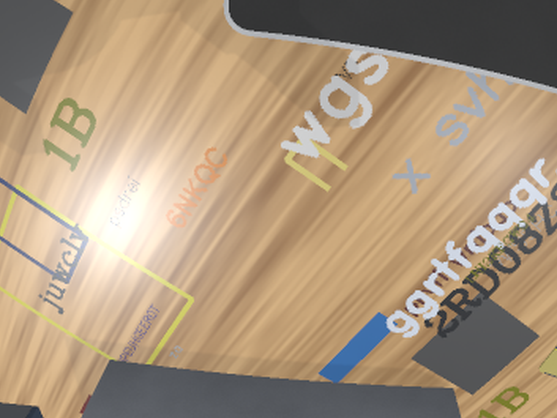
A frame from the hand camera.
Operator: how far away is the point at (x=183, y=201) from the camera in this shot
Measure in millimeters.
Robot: Around 197 mm.
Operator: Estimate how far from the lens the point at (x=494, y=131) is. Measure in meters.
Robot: 0.173 m.
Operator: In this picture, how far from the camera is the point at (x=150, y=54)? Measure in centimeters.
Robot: Roughly 17.4 cm from the viewpoint.
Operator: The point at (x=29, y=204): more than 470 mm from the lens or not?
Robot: Nope
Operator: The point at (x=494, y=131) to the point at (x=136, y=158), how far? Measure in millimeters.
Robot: roughly 135 mm
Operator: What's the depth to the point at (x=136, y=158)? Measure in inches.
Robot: 7.5 in or so.
